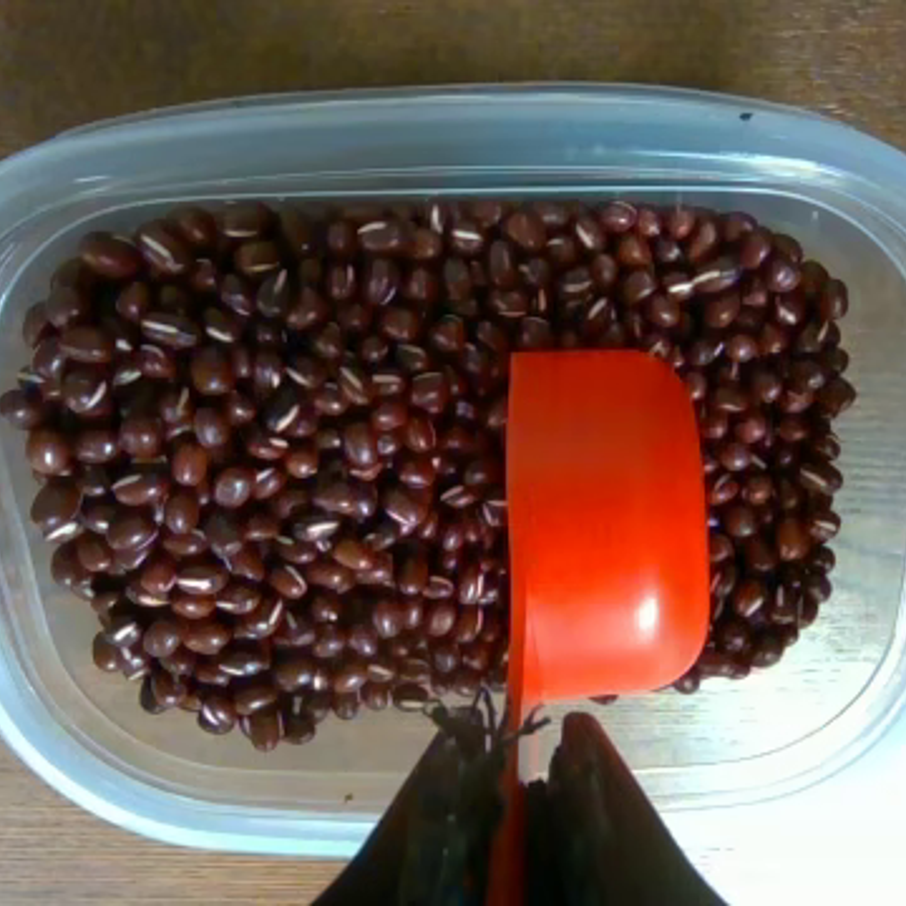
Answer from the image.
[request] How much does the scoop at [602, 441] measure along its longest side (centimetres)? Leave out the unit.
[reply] 5
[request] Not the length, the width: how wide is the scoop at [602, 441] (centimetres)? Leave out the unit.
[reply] 3
